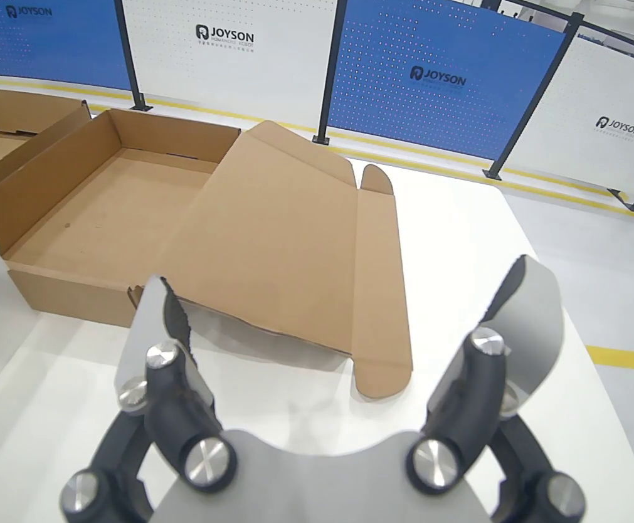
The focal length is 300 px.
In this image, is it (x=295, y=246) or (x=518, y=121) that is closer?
(x=295, y=246)

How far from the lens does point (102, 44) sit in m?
2.12

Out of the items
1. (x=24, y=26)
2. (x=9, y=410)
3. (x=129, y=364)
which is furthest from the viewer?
(x=24, y=26)

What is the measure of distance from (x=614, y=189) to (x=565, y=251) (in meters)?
1.40

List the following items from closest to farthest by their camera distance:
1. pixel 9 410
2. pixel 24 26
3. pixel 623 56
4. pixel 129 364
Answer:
pixel 129 364 → pixel 9 410 → pixel 623 56 → pixel 24 26

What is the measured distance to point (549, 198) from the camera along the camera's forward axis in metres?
2.25

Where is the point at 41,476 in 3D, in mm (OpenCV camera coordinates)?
(-203, 158, 206)

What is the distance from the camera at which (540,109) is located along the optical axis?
6.692ft

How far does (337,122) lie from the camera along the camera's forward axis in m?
2.38

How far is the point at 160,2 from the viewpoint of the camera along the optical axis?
1.91 meters

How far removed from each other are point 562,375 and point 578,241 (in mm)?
2186

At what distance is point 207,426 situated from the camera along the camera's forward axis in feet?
0.23

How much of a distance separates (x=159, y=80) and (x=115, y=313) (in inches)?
106.22

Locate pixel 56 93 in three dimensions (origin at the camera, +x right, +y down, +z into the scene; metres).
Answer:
(-2.114, -1.357, 2.331)

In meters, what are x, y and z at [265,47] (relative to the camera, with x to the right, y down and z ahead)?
(-0.356, -1.490, 2.047)

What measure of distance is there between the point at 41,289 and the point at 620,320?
2227 mm

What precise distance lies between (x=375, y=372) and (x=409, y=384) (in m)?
0.04

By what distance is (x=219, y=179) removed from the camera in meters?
0.37

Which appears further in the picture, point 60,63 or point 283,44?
point 60,63

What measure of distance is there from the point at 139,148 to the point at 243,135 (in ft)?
0.64

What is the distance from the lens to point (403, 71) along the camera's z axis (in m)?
2.04

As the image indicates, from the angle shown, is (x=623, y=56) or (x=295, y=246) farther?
(x=623, y=56)

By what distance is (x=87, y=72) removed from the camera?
2.29m
